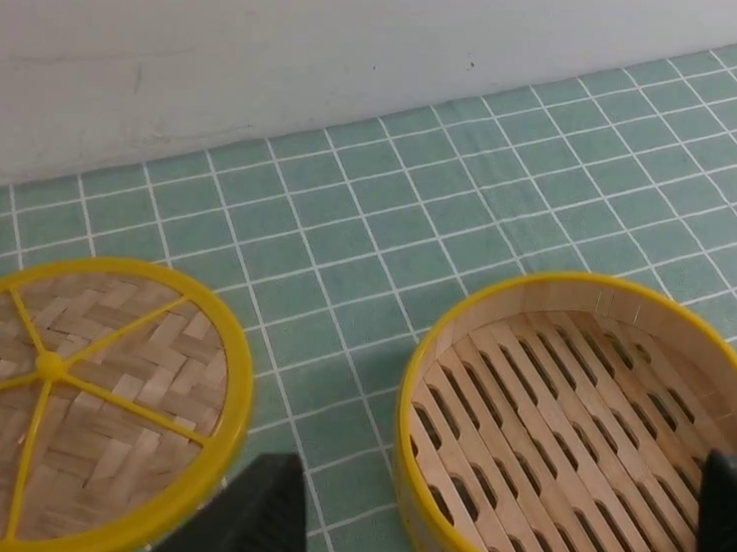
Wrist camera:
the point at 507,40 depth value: 77 centimeters
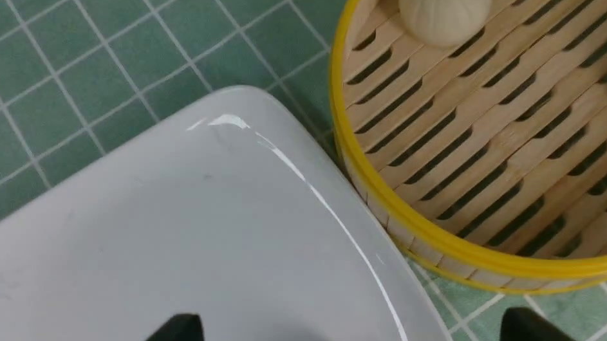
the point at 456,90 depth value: 35 centimeters
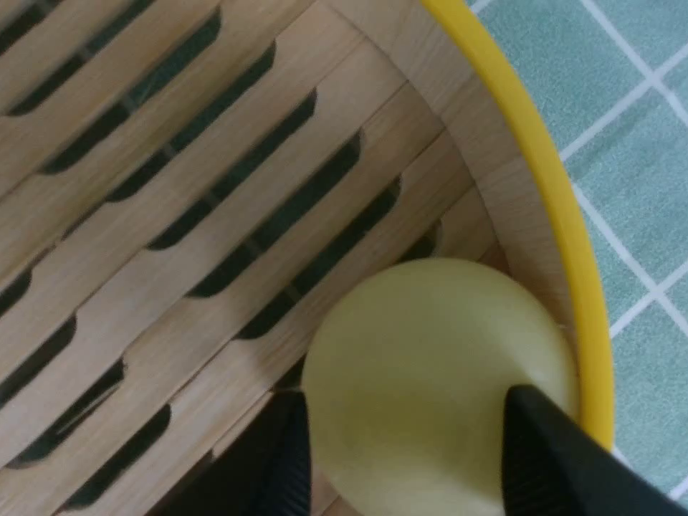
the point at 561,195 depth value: 12 centimeters
